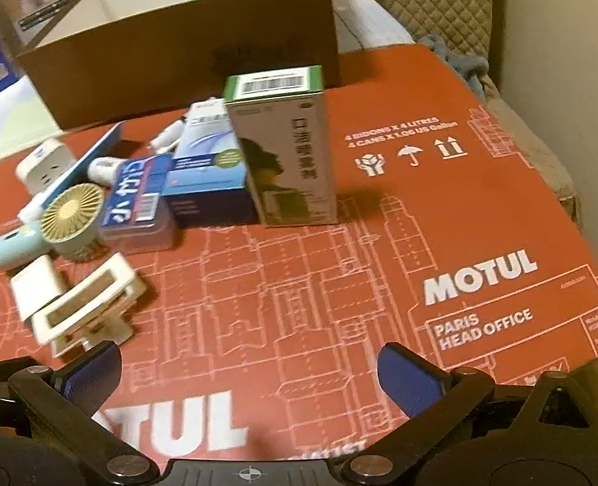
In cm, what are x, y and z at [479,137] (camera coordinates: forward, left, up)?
(33.9, -16.3, 9.3)

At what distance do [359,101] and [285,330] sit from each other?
0.24 m

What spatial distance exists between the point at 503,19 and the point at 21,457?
1133mm

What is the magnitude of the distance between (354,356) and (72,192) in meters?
0.26

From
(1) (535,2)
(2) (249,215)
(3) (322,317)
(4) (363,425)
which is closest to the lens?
(4) (363,425)

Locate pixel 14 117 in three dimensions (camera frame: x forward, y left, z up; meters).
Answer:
(0.490, 0.417, 0.191)

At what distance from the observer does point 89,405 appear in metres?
0.10

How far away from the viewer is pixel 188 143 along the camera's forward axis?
320 mm

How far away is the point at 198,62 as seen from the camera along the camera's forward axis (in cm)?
37.6

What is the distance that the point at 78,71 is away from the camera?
36.9 centimetres

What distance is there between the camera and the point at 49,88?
381 millimetres

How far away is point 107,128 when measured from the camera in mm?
428

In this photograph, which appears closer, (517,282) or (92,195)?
(517,282)

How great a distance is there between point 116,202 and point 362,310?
20.2cm

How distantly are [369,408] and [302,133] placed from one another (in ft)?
0.53

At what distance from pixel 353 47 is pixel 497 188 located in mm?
256

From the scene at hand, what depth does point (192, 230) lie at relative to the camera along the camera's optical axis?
316mm

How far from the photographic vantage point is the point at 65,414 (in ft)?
0.22

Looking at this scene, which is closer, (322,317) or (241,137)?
(241,137)

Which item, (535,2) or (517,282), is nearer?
(517,282)

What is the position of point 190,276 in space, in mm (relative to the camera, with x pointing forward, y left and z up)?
(290, 77, -24)

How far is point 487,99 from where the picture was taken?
2.869ft

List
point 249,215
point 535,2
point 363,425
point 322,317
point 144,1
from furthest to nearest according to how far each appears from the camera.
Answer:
1. point 535,2
2. point 144,1
3. point 249,215
4. point 322,317
5. point 363,425
